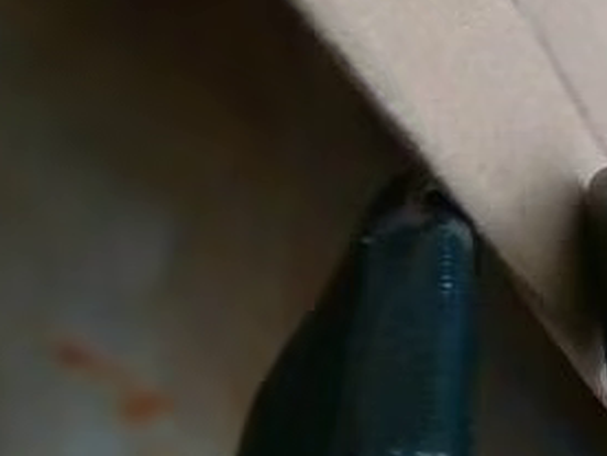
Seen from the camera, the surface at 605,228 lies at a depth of 3 inches.
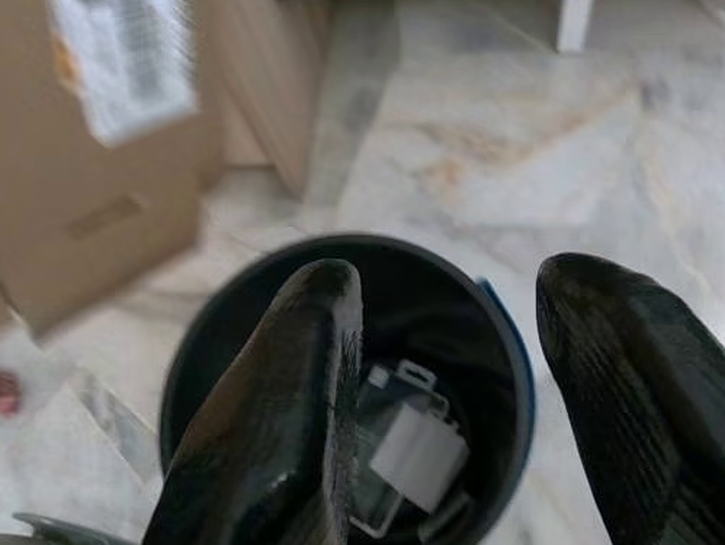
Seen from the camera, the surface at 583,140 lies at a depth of 33 inches.
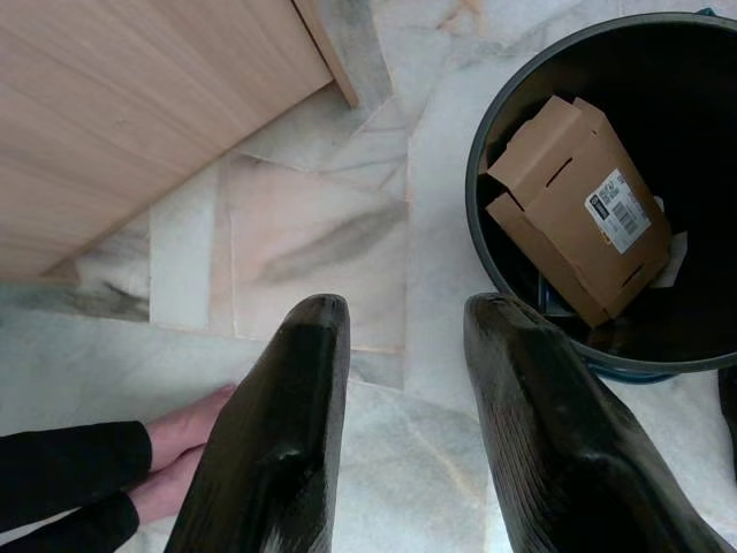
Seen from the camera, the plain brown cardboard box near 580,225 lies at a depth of 20 inches.
